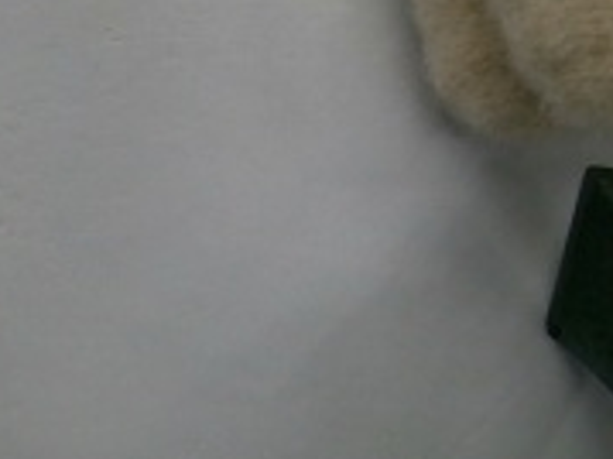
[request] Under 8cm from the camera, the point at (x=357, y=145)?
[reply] no
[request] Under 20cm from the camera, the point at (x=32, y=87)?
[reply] yes
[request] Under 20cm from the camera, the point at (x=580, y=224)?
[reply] yes
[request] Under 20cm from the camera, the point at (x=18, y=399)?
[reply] yes
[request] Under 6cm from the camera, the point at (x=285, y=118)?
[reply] no
